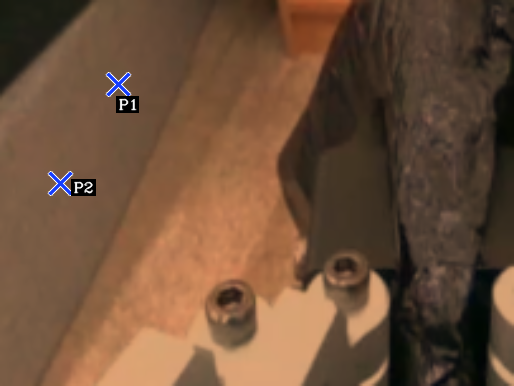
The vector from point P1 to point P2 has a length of 12 centimeters.
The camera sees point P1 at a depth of 68 centimeters.
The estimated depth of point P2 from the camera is 60 centimeters.
